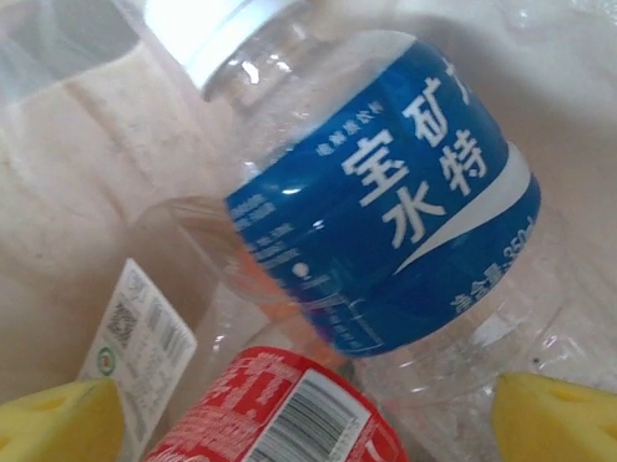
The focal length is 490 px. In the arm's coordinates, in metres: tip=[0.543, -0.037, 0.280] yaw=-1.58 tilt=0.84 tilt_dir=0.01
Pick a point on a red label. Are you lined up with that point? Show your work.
Red label: pixel (282, 437)
Spot straight below the gripper: (308, 401)
Offset right in the picture ~ -0.007 m
Offset up in the picture ~ -0.007 m
Picture right, in the arm's axes = (cos(yaw), sin(yaw)) = (cos(-1.58), sin(-1.58)) = (-0.009, -1.000)
Picture up, in the arm's axes = (-sin(yaw), cos(yaw)) = (1.000, -0.009)
Move = offset right * picture right + offset up * picture up = -0.007 * (-0.009, -1.000) + (-0.007) * (1.000, -0.009) = (-0.007, 0.007) m
Target = tip + move = (0.543, -0.037) + (-0.007, 0.007) = (0.536, -0.030) m
Distance to move = sqrt((-0.007)**2 + 0.007**2) = 0.010 m
Lined up (within 0.02 m)? 0.010 < 0.02, so yes
